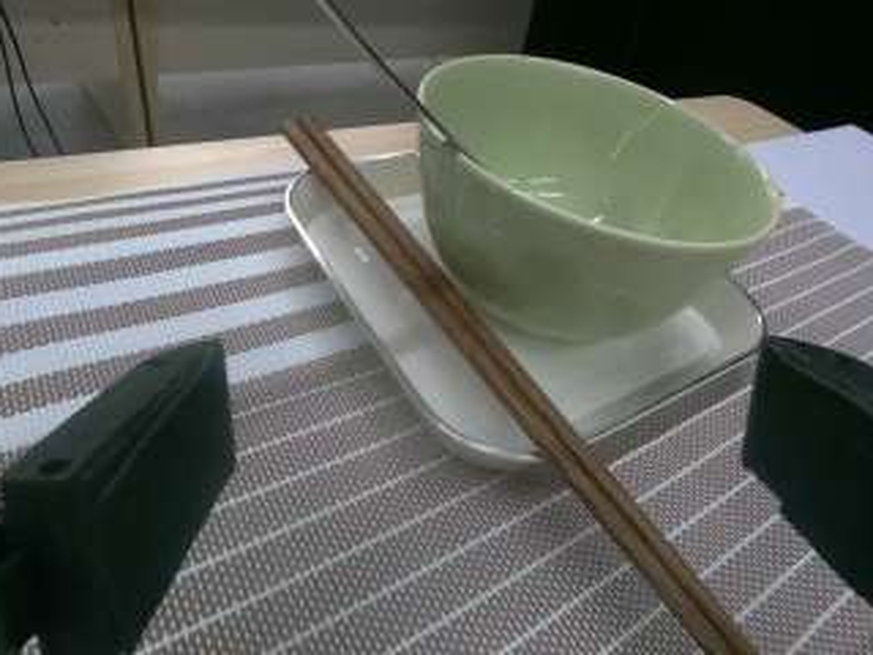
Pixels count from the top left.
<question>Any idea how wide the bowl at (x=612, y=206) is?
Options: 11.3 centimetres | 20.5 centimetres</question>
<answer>11.3 centimetres</answer>
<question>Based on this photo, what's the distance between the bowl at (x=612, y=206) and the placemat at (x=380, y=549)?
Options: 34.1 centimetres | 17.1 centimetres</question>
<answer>17.1 centimetres</answer>
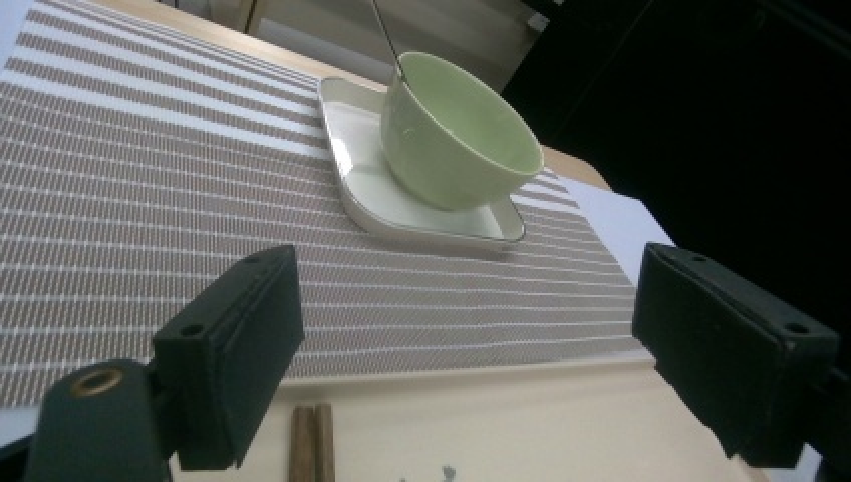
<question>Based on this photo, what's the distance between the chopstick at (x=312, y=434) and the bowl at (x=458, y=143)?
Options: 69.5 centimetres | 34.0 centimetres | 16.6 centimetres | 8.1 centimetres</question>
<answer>16.6 centimetres</answer>
